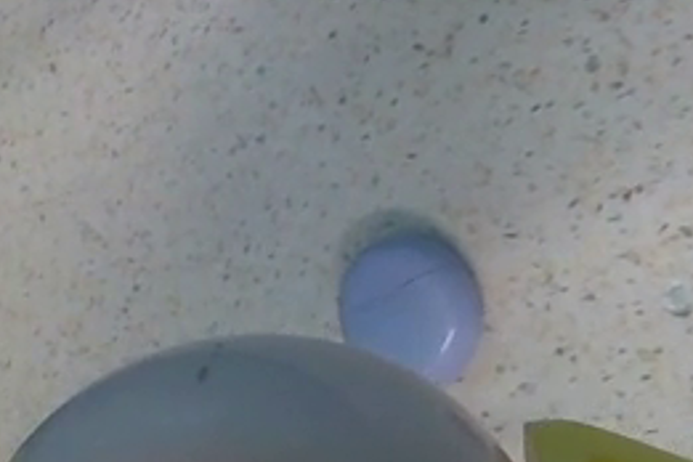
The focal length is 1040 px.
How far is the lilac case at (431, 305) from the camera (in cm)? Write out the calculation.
Real size ≈ 4.6 cm
Opposite edges: (349, 270), (481, 327)
Size in the image = √((481 - 349)² + (327 - 270)²) = 144 px
Distance from the camera = focal length × real size / size in the image = 1040 × 4.6 / 144 = 33.2 cm
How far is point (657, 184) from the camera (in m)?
0.293
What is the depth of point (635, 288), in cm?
29.7
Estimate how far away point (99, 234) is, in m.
0.457
